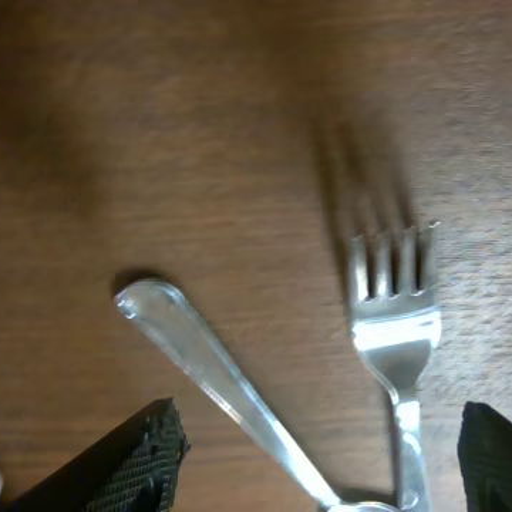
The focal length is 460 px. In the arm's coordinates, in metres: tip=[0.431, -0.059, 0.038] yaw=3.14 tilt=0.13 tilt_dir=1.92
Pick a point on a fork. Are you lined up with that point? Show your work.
Fork: pixel (394, 310)
Going straight down, the gripper lands at: (309, 291)
Error right in the image ≈ 0.025 m
Error up in the image ≈ -0.006 m
Image right, in the arm's axes = (cos(yaw), sin(yaw)) = (cos(3.14), sin(3.14)) = (-1.000, 0.002)
Image up, in the arm's axes = (-sin(yaw), cos(yaw)) = (-0.002, -1.000)
Move = error right × image right + error up × image up = 0.025 × (-1.000, 0.002) + (-0.006) × (-0.002, -1.000) = (-0.025, 0.006) m
Target = tip + move = (0.431, -0.059) + (-0.025, 0.006) = (0.406, -0.053) m
Length of the move = √((-0.025)² + 0.006²) = 0.026 m
Lined up (within 0.02 m)? 0.026 ≥ 0.02, so no
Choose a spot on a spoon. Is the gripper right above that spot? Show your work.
Spoon: pixel (151, 300)
Going straight down, the gripper lands at: (309, 291)
Error right in the image ≈ -0.047 m
Error up in the image ≈ -0.002 m
Image right, in the arm's axes = (cos(yaw), sin(yaw)) = (cos(3.14), sin(3.14)) = (-1.000, 0.002)
Image up, in the arm's axes = (-sin(yaw), cos(yaw)) = (-0.002, -1.000)
Move = error right × image right + error up × image up = -0.047 × (-1.000, 0.002) + (-0.002) × (-0.002, -1.000) = (0.047, 0.002) m
Target = tip + move = (0.431, -0.059) + (0.047, 0.002) = (0.478, -0.057) m
Length of the move = √(0.047² + 0.002²) = 0.047 m
Lined up (within 0.02 m)? 0.047 ≥ 0.02, so no
